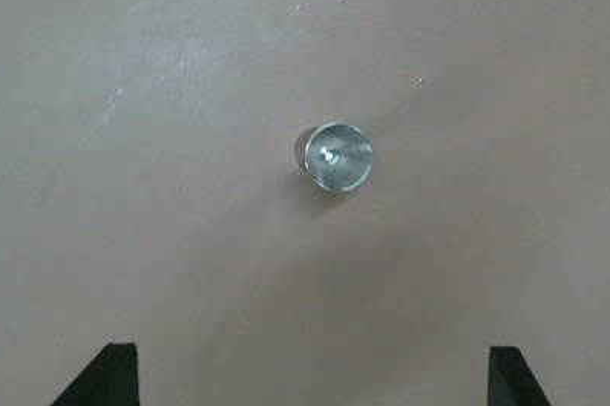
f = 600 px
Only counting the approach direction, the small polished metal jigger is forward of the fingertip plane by 0.259 meters.
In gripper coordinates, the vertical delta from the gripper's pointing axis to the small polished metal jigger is 0.020 meters up.
